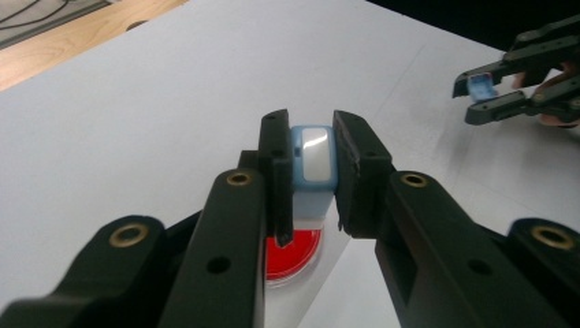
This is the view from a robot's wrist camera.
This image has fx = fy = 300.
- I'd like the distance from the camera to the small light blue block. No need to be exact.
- 10 centimetres from the camera.
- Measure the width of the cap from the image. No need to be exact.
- My estimate is 2 centimetres.
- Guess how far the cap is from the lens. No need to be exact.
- The cap sits about 24 centimetres away.
